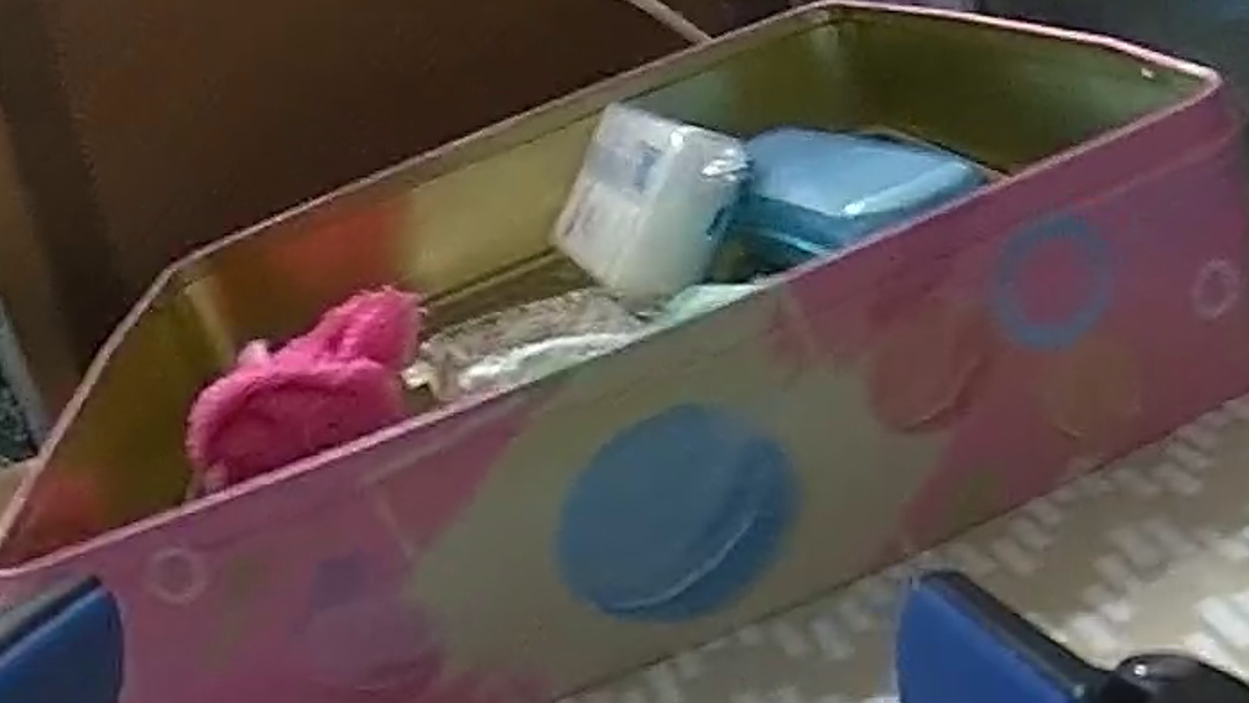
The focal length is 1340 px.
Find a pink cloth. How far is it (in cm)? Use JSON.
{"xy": [300, 397], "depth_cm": 39.7}
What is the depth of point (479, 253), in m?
0.563
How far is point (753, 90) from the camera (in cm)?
55.2
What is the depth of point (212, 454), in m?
0.397
